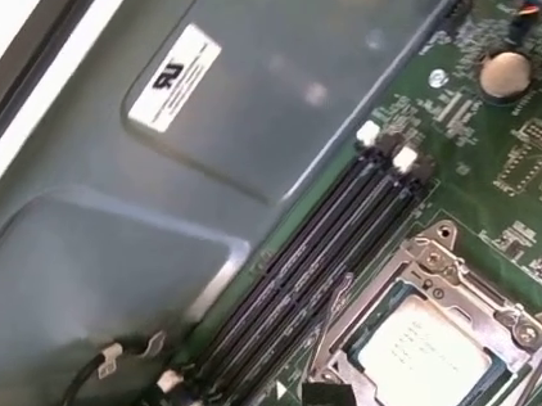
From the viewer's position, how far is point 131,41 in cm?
12.7

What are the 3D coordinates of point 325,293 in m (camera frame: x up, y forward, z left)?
(-0.041, 0.227, -0.025)

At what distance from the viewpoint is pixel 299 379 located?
0.736 ft

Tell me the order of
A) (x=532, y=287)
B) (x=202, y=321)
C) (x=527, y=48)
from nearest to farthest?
(x=532, y=287) → (x=527, y=48) → (x=202, y=321)

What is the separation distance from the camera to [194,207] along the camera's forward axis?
191 mm

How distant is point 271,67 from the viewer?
0.569ft

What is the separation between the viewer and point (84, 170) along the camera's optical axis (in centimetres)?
14.2

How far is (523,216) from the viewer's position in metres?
0.203

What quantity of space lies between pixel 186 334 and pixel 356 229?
0.331 feet

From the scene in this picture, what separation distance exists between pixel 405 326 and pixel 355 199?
0.061 metres

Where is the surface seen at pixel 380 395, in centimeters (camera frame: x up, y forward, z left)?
(-8.0, 20.3, -4.6)

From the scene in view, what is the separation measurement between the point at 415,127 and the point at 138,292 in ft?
0.459

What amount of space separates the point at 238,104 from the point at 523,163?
121 mm

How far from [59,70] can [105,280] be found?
0.097 m

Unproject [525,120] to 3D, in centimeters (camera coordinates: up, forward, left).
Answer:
(3.4, 21.1, -10.6)

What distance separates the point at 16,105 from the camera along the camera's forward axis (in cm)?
11.1

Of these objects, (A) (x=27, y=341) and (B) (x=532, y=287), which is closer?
(A) (x=27, y=341)

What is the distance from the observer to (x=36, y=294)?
0.163m

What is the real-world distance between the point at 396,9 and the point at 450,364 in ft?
0.468

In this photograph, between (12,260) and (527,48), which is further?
(527,48)

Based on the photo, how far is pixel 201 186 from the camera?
186 millimetres

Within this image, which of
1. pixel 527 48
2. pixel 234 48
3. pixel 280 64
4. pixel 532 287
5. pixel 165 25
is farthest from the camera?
pixel 527 48

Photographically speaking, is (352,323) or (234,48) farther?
(352,323)
